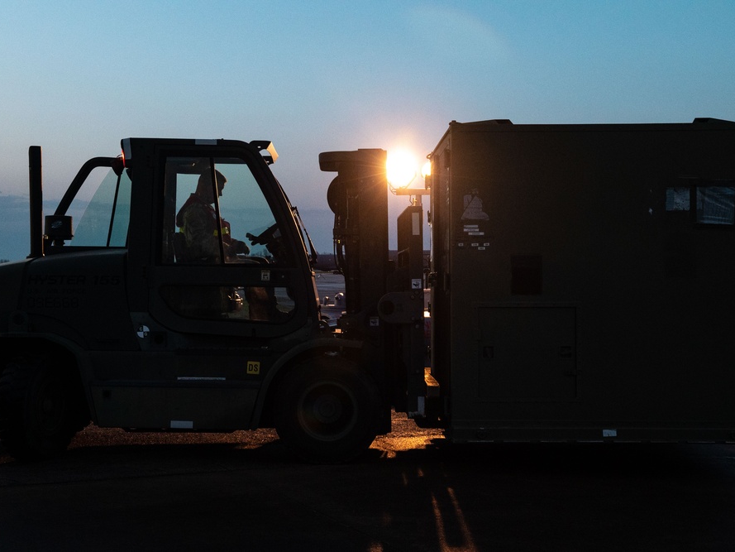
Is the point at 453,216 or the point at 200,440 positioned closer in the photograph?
the point at 453,216

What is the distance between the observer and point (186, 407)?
720cm

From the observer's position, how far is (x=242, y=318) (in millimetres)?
7294

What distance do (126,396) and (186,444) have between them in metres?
1.45

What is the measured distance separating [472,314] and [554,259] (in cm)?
77

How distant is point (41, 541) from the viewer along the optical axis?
5155 mm

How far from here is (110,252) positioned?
7.49m

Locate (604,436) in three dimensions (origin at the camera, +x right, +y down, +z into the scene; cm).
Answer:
(183, 124, 683)

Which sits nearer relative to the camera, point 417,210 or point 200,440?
point 417,210

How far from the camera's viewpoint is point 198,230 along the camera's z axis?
7279mm

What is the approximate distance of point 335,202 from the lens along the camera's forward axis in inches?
305

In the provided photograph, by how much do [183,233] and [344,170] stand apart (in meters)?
1.48

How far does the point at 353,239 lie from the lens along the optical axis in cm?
766

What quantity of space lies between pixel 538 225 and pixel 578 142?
714mm

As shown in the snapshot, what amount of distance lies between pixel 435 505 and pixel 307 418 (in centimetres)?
158

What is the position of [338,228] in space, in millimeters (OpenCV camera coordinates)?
(-253, -418, 7690)

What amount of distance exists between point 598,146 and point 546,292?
121 centimetres

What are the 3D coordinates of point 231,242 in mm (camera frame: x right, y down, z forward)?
(-1125, -281, 7305)

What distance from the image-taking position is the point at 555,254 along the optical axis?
6905 mm

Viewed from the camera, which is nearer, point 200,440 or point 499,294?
point 499,294

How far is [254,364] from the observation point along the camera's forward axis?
286 inches
